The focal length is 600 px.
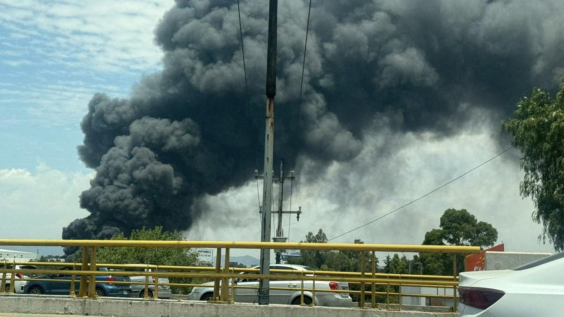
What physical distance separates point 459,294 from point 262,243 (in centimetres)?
388

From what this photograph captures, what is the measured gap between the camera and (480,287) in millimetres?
4406

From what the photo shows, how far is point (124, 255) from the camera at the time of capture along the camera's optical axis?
54.4m

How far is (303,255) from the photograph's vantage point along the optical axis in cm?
6769

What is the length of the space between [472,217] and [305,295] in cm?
7024

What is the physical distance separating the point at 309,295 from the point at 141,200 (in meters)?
51.6

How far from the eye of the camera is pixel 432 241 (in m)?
78.2

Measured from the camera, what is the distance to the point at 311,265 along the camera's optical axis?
215 ft

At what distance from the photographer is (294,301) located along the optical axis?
44.2 feet

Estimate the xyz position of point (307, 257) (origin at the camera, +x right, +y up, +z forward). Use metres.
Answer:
(2.95, -11.57, 70.06)

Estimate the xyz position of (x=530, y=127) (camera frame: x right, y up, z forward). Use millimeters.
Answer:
(10751, 1345, 26062)

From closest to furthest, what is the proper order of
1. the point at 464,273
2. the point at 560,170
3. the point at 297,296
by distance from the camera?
the point at 464,273
the point at 297,296
the point at 560,170

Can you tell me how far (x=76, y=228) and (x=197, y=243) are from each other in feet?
198

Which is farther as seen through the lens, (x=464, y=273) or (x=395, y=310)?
(x=395, y=310)

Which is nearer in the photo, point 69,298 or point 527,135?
point 69,298

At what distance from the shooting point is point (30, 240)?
28.9 ft

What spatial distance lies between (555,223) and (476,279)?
2544 cm

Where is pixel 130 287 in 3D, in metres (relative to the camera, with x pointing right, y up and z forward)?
(-4.94, -4.22, 19.66)

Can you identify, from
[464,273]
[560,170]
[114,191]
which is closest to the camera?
[464,273]

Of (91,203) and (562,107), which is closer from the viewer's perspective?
(562,107)

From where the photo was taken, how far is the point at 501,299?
4234 mm

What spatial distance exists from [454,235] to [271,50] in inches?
2813

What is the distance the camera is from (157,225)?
217ft
